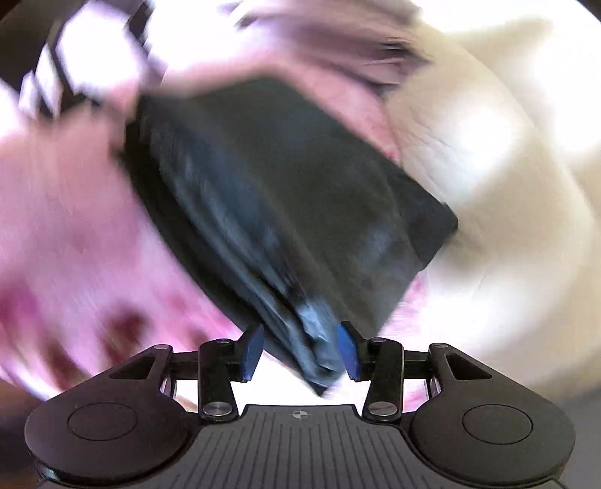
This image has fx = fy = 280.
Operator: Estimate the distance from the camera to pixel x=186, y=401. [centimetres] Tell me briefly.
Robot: Close to 16 cm.
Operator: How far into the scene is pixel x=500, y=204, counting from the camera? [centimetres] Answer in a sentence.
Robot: It's 29 cm away.
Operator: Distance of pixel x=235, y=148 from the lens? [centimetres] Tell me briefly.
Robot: Looks like 22 cm.
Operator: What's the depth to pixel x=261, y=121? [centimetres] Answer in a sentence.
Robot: The camera is 25 cm from pixel x=261, y=121.
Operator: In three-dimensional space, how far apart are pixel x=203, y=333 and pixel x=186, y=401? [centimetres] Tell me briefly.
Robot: Roughly 6 cm.
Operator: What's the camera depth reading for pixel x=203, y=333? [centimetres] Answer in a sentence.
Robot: I'd say 20 cm.
